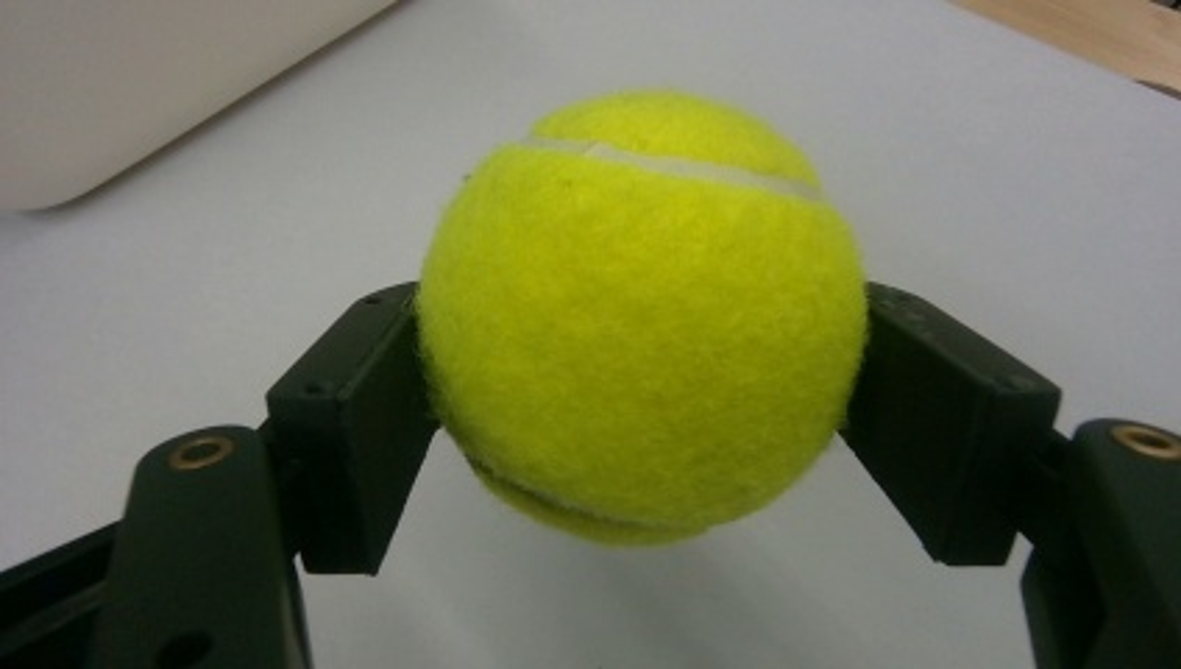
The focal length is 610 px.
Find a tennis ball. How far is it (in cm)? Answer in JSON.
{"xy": [642, 288], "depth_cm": 7.1}
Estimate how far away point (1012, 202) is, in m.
0.223
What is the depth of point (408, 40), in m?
0.286
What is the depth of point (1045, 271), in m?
0.207
